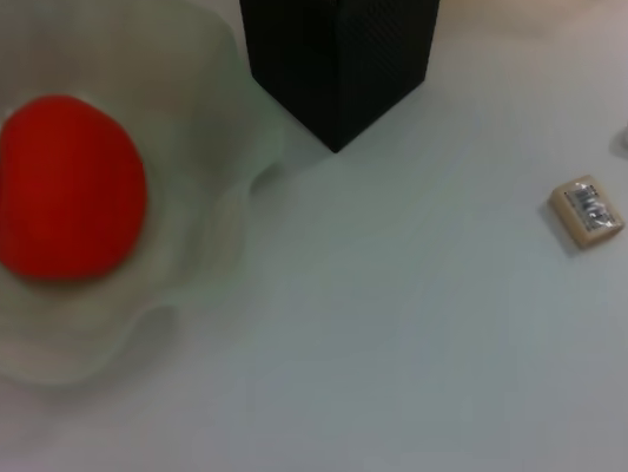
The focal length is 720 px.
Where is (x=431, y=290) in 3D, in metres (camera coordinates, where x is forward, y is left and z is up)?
(0.359, -0.059, -0.028)

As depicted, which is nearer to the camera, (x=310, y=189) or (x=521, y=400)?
(x=521, y=400)

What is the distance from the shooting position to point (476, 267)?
1.195 feet

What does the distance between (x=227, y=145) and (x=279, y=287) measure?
75mm

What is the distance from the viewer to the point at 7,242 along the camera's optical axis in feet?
1.068

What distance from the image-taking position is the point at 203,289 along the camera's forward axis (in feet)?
1.055

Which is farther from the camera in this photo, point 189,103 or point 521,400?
point 189,103

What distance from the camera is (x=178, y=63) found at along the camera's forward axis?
0.376 metres

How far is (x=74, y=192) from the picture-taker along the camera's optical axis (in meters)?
0.318

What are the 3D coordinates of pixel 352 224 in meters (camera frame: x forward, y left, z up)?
(0.375, -0.020, 0.006)

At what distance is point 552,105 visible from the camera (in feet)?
1.324

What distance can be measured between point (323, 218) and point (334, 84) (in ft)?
0.240

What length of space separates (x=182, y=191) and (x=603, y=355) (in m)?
0.225

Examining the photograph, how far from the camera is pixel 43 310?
1.159 ft

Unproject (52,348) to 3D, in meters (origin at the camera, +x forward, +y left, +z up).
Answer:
(0.338, 0.123, -0.053)

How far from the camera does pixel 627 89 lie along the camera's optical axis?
0.407 metres

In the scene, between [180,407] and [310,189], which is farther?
[310,189]

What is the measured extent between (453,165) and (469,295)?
0.244 feet

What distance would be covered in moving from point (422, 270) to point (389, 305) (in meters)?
0.025

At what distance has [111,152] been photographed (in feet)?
1.107

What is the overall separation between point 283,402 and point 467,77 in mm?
211
